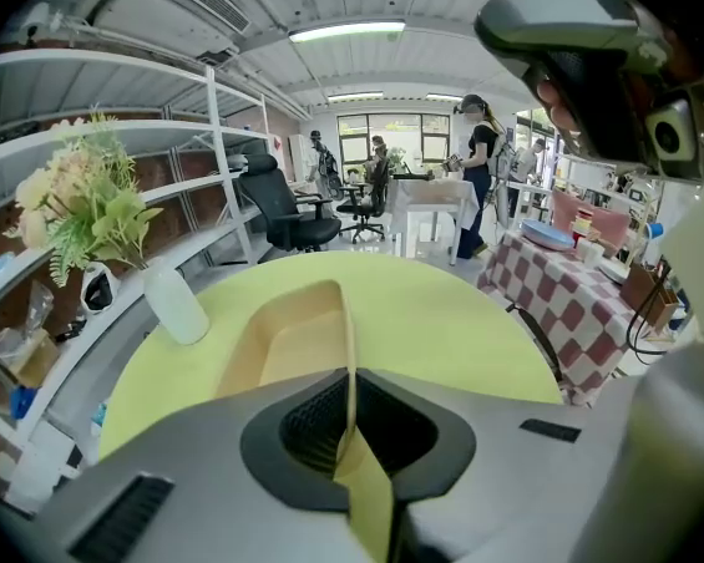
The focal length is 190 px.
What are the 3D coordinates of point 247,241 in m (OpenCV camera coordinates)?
(-1.041, -0.405, 1.713)

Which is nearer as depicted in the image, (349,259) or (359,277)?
(359,277)

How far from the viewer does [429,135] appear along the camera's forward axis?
4.856 metres

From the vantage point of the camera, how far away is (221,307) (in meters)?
0.299

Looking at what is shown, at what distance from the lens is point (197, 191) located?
1606mm

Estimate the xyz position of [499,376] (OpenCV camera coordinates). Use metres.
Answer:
(0.164, 0.106, 0.166)

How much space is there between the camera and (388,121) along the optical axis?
472.3cm

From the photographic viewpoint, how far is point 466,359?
0.624 feet

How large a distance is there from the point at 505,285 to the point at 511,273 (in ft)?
0.233

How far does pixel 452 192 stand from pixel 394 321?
1.561 meters

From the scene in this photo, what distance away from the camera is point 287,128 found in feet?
13.011

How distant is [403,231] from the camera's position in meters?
1.609

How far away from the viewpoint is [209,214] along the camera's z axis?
72.55 inches

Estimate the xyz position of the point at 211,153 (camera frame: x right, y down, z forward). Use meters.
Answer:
(-1.727, -1.579, 1.728)

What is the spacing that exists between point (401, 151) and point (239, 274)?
6.082 ft

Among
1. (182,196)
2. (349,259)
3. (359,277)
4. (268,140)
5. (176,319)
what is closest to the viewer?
(176,319)

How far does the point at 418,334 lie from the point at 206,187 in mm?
2617

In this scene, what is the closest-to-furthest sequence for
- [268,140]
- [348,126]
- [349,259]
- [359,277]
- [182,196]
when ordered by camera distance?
[359,277]
[349,259]
[182,196]
[268,140]
[348,126]

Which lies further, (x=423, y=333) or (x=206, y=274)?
(x=206, y=274)

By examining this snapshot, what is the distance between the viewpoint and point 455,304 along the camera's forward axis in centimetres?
26.5

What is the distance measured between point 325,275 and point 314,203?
1610mm

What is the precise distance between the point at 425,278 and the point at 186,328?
389mm

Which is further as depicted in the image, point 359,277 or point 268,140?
point 268,140
